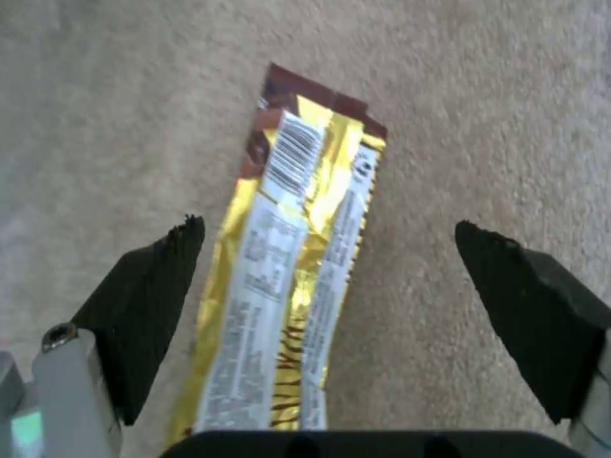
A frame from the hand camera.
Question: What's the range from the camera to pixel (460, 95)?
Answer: 19.2 cm.

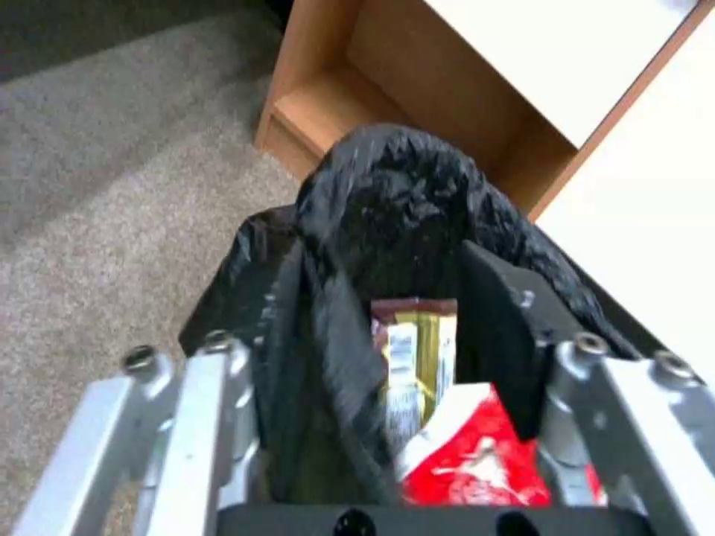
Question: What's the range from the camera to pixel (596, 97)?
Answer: 39.7 cm.

